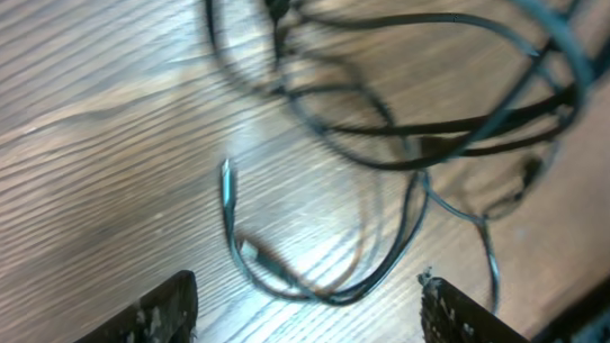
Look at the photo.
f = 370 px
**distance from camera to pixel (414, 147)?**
~289mm.

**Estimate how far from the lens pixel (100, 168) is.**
~229mm.

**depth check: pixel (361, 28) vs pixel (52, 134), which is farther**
Pixel (361, 28).

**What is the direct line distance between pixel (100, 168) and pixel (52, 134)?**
~32mm.

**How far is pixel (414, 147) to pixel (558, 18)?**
~182mm.

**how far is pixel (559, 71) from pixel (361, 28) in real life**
~199mm.

